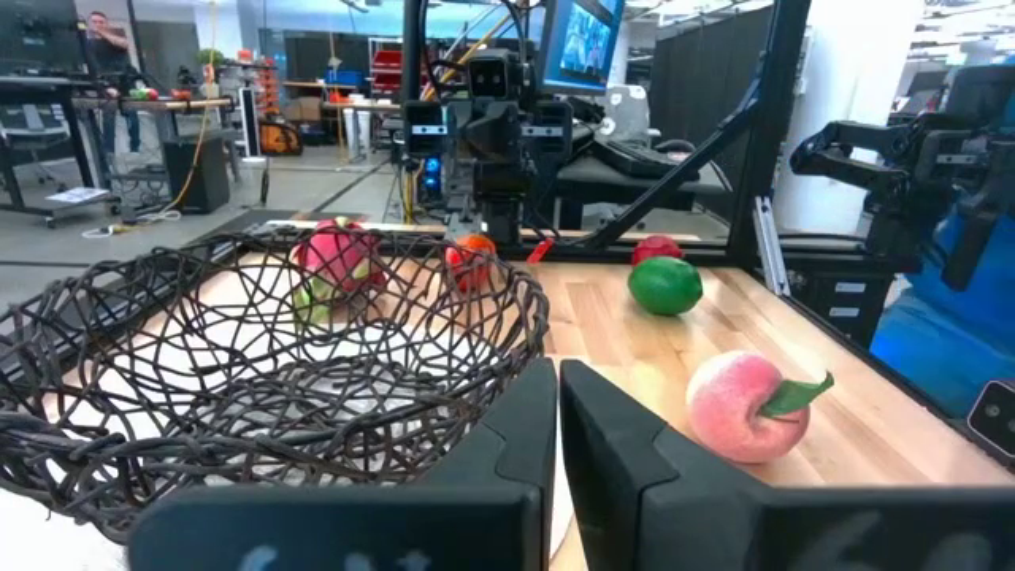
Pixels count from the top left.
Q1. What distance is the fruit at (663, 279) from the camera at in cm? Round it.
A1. ~47 centimeters

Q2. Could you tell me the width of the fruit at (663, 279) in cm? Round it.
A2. ~7 centimeters

